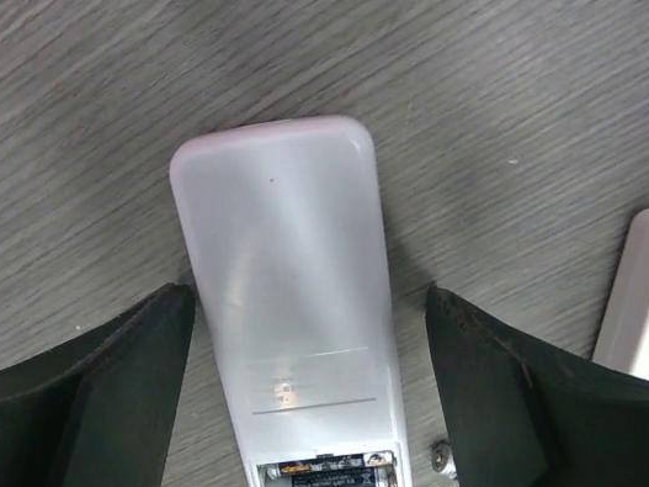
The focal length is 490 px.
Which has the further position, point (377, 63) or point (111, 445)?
point (377, 63)

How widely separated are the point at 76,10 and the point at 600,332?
7.07 inches

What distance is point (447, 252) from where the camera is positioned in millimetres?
147

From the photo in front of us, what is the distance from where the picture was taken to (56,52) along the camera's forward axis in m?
0.13

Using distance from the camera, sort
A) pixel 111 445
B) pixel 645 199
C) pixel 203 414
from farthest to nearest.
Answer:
pixel 203 414
pixel 645 199
pixel 111 445

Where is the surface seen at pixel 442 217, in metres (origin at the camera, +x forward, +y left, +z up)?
(0.144, -0.035, 0.008)

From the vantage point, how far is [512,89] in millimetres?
132

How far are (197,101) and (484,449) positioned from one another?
0.11 m

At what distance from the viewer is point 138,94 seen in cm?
13.2

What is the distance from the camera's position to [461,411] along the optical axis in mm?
113

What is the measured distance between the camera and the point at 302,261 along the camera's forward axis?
0.13 metres

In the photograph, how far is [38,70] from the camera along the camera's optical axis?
130mm

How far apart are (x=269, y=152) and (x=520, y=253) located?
0.08 metres

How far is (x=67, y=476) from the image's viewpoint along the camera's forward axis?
72mm

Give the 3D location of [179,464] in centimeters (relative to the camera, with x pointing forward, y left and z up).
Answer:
(17.5, 5.3, -8.0)

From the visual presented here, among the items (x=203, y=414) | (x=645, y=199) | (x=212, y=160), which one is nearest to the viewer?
(x=212, y=160)

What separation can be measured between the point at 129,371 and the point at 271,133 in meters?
0.06

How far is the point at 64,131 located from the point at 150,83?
0.03 meters

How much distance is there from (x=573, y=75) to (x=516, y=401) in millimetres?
93

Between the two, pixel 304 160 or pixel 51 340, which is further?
pixel 51 340

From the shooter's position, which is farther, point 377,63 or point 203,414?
point 203,414

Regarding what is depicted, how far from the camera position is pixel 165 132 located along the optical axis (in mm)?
136

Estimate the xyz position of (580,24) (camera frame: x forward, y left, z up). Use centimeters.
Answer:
(12.6, -6.7, 5.8)
